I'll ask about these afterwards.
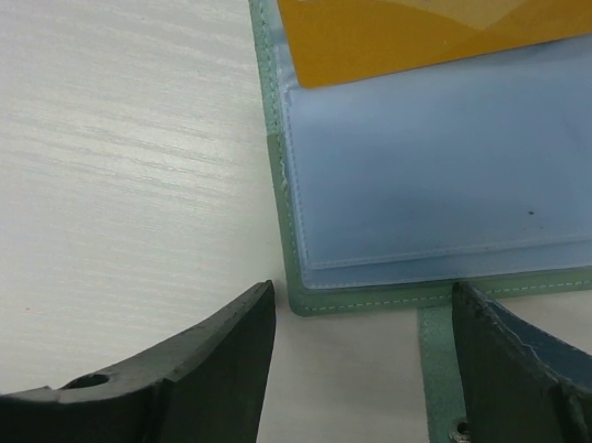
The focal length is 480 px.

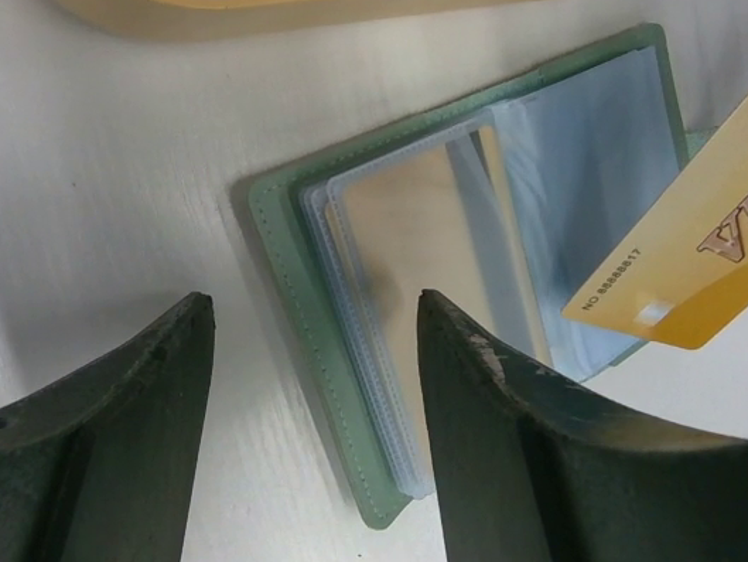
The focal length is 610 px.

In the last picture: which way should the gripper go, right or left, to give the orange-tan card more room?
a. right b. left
b
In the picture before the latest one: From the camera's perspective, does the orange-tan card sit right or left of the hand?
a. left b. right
b
